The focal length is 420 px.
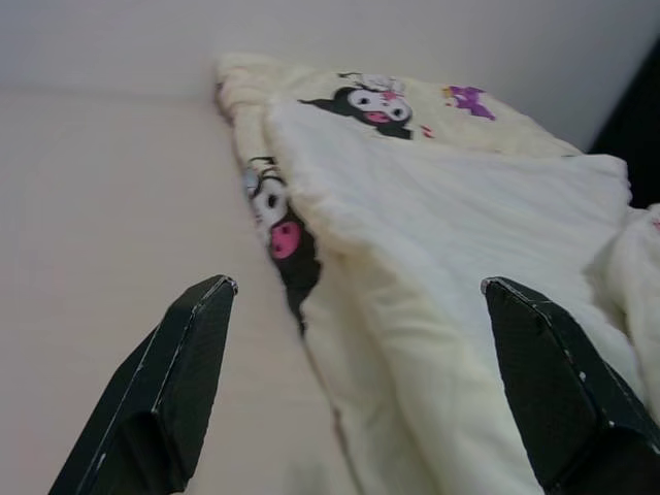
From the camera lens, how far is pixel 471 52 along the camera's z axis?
0.91 m

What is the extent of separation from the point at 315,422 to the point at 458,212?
31.5 centimetres

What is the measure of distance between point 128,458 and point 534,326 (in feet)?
0.25

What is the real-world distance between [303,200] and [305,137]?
15.1 centimetres

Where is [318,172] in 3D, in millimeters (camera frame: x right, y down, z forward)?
(-16, -72, 423)

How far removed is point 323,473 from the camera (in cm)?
26.8

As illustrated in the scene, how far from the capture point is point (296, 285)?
15.50 inches

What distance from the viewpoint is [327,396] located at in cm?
31.9

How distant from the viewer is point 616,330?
355 mm

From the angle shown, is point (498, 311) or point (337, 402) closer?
point (498, 311)

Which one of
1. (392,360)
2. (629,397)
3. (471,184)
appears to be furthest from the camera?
(471,184)

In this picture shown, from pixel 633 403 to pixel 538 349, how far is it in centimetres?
1.8

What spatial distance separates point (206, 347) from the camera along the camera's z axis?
8.7 cm

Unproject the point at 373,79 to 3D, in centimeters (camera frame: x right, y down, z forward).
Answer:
(8.0, -32.8, 84.0)

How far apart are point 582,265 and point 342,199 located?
0.916 ft

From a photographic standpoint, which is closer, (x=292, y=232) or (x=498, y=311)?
(x=498, y=311)

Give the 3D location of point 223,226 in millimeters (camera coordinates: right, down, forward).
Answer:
(-122, -20, 469)

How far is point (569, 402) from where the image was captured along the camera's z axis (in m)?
0.07

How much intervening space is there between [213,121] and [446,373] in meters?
0.64

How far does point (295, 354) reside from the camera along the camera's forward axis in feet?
1.13

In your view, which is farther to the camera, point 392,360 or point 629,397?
point 392,360

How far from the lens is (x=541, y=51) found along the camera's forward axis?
0.95m

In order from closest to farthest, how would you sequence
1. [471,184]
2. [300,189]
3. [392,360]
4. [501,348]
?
1. [501,348]
2. [392,360]
3. [300,189]
4. [471,184]
